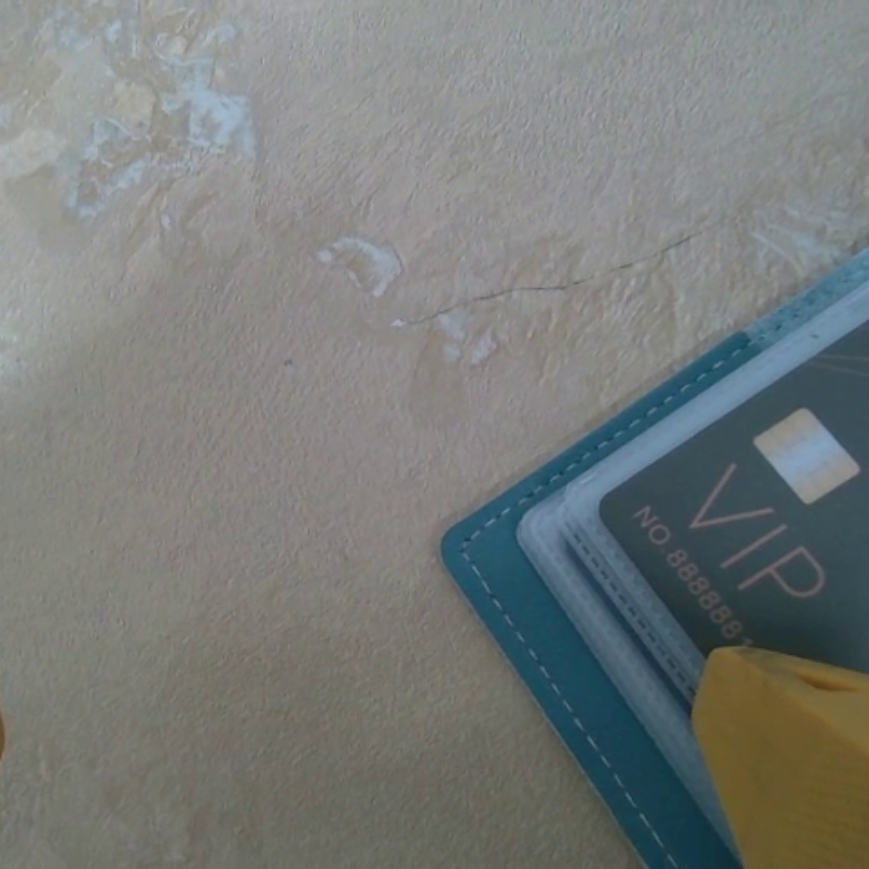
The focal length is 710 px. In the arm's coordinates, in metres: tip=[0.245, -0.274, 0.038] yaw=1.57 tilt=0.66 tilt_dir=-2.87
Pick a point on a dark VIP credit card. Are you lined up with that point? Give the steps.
Dark VIP credit card: at (773, 529)
Where the gripper would land if lowered straight down: (370, 663)
Gap right in the picture ≈ 0.058 m
Gap up in the picture ≈ 0.021 m
Picture right, in the arm's axes = (cos(yaw), sin(yaw)) = (cos(1.57), sin(1.57)) = (0.001, 1.000)
Picture up, in the arm's axes = (-sin(yaw), cos(yaw)) = (-1.000, 0.001)
Move = gap right * picture right + gap up * picture up = 0.058 * (0.001, 1.000) + 0.021 * (-1.000, 0.001) = (-0.021, 0.058) m
Target = tip + move = (0.245, -0.274) + (-0.021, 0.058) = (0.224, -0.216) m
Length of the move = sqrt((-0.021)^2 + 0.058^2) = 0.062 m
Lined up (within 0.02 m)? 0.062 >= 0.02, so no
